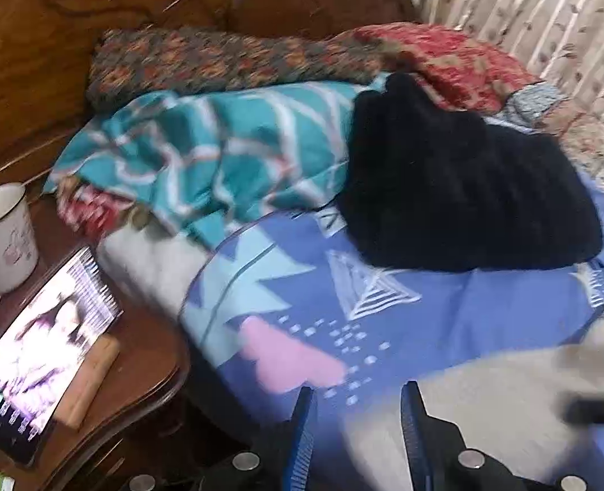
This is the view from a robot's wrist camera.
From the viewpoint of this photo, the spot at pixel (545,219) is 41.6 cm away.
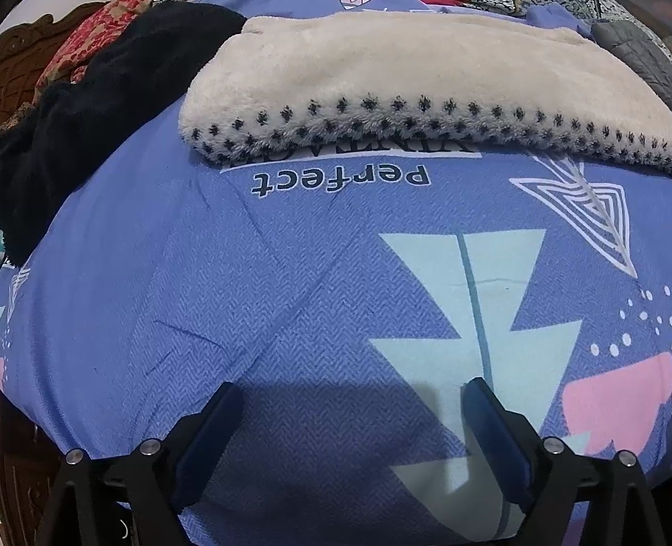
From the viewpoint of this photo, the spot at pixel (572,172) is 15.4 cm away.
